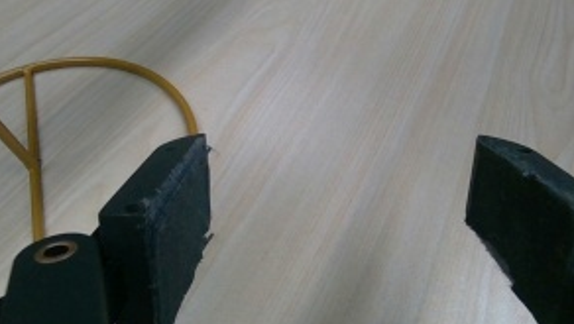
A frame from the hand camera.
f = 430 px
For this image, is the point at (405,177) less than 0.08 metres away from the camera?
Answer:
nope
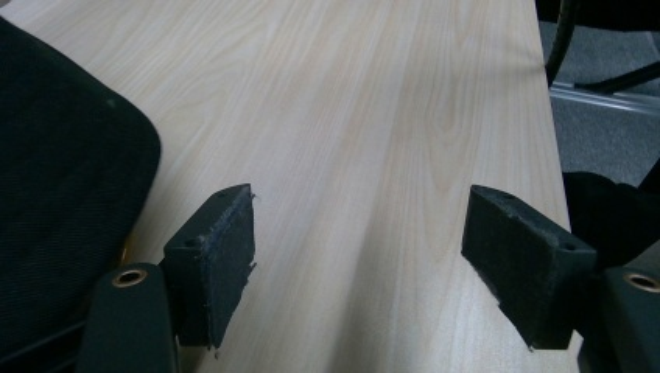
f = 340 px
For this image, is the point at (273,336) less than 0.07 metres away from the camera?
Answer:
nope
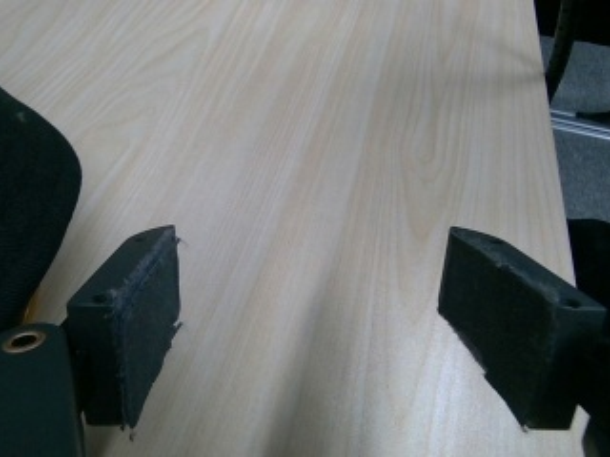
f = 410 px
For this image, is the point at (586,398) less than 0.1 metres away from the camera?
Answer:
yep
